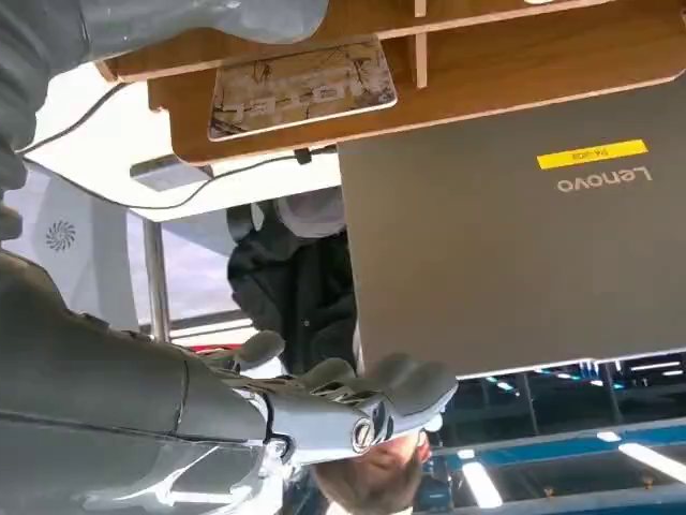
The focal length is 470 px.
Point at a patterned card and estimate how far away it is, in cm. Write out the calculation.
Pixel: (311, 86)
Endpoints: (214, 105), (390, 72)
Apparent size = √((390 − 214)² + (105 − 72)²) = 179 px
True size ≈ 5.4 cm
Distance from the camera = focal length × true size / apparent size = 470 × 5.4 / 179 = 14.2 cm
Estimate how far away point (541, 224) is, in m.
0.31
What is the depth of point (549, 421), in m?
5.30
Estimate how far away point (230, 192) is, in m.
0.59
